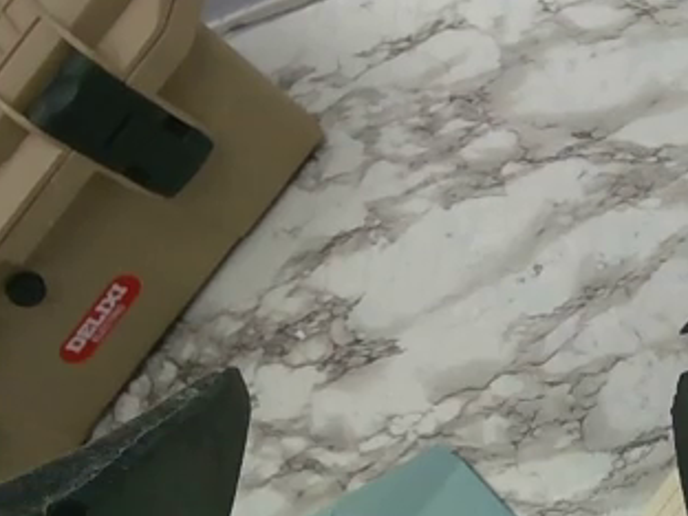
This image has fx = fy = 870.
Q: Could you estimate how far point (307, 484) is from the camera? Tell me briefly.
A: Estimated at 22.4 in.
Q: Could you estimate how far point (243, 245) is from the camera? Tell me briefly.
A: Estimated at 27.5 in.
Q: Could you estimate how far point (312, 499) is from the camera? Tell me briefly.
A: Estimated at 22.1 in.
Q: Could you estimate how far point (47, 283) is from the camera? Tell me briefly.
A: Estimated at 24.2 in.
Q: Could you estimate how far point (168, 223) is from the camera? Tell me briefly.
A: Estimated at 25.3 in.
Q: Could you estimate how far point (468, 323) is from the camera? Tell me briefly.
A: Estimated at 21.1 in.
